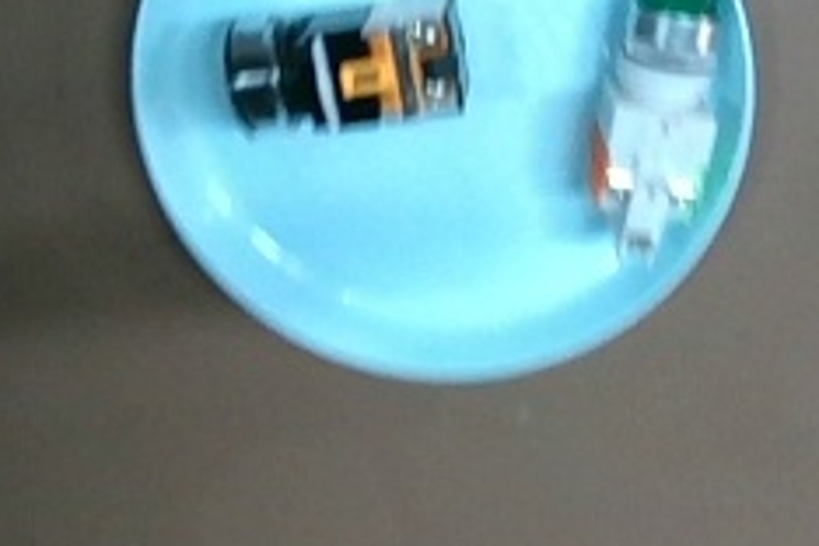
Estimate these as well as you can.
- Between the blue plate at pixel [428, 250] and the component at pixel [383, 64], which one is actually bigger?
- The blue plate.
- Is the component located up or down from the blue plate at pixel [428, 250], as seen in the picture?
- Up.
